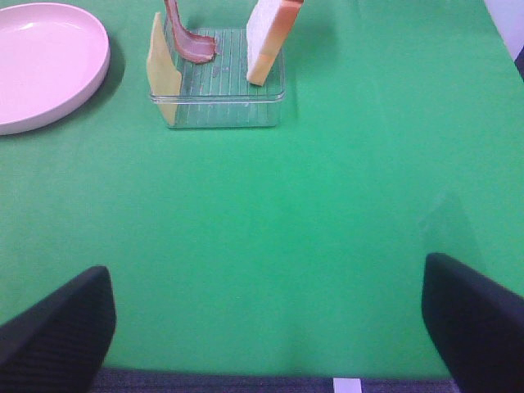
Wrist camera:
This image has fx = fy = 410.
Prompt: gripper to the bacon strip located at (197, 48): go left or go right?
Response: left

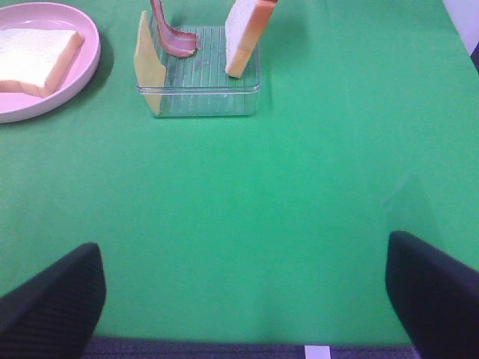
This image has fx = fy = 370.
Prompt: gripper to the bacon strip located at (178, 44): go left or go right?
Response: left

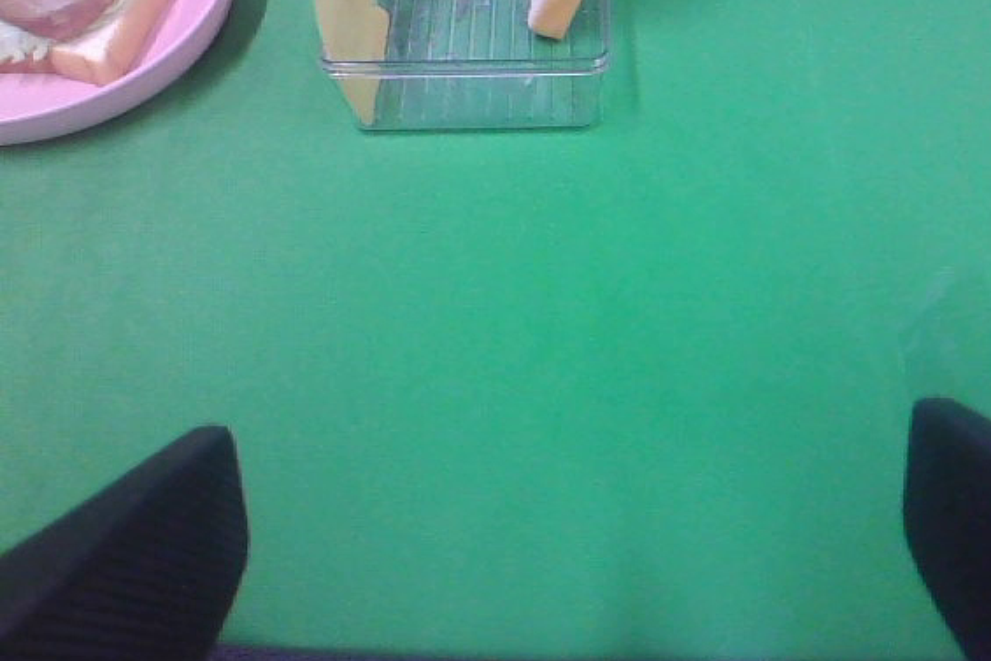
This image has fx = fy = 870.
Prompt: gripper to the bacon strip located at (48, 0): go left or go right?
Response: left

